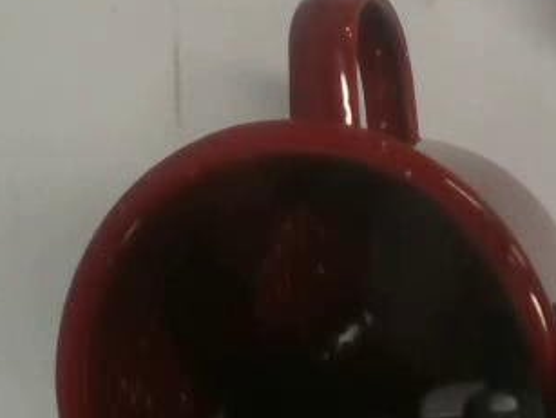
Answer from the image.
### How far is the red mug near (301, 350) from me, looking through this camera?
242 mm

